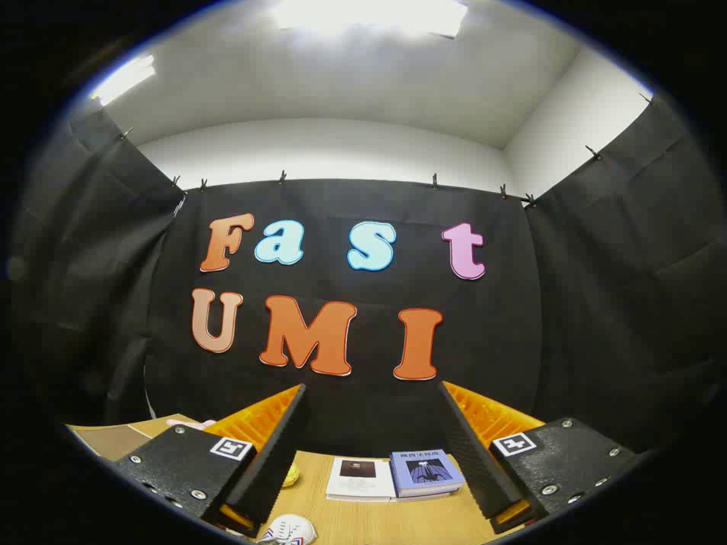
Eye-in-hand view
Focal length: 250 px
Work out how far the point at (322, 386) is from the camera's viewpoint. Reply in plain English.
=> Maybe 0.805 m.
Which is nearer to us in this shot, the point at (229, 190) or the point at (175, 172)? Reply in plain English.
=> The point at (229, 190) is nearer the lens.
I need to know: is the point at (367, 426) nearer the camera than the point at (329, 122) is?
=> Yes
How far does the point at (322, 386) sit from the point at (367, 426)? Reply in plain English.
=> 0.232 m or so.
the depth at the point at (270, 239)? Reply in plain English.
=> Close to 1.095 m.
